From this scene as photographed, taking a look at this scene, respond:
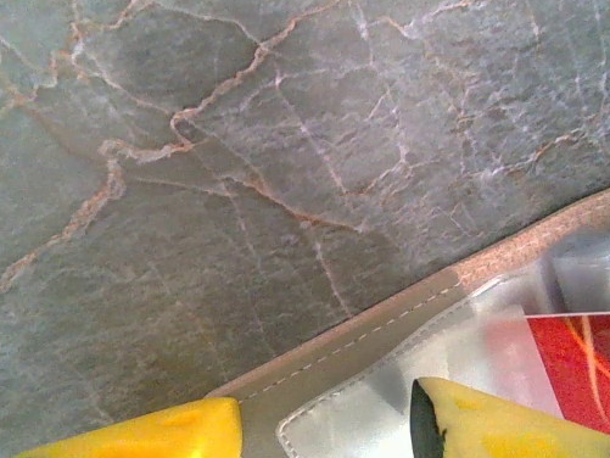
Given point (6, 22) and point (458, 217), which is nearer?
point (6, 22)

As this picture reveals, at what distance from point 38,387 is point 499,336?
3.53 inches

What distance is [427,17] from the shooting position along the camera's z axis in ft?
0.262

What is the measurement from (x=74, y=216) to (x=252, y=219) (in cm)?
2.9

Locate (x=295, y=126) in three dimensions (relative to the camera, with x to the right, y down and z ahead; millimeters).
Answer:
(-2, -18, 82)

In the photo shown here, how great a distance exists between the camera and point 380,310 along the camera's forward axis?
9.4 centimetres

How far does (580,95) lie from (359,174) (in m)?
0.045

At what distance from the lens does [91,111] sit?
7.6cm

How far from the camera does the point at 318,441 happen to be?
9.9 cm

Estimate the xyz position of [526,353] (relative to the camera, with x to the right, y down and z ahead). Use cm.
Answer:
(4.6, 2.6, 9.8)

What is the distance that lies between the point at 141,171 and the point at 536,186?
74 mm

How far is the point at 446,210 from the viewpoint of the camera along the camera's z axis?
0.299 ft

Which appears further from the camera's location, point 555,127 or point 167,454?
point 555,127

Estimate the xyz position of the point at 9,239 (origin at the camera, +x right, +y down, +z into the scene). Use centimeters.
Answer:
(-4.9, 0.2, 7.9)

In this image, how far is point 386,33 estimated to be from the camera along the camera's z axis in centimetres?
7.9

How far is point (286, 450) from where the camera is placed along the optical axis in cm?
9.9

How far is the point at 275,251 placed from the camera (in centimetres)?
8.8

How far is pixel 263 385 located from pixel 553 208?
6.8 cm

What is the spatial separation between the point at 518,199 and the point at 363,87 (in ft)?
0.127

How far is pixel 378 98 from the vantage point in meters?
0.082

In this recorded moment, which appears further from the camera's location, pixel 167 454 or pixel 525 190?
pixel 525 190
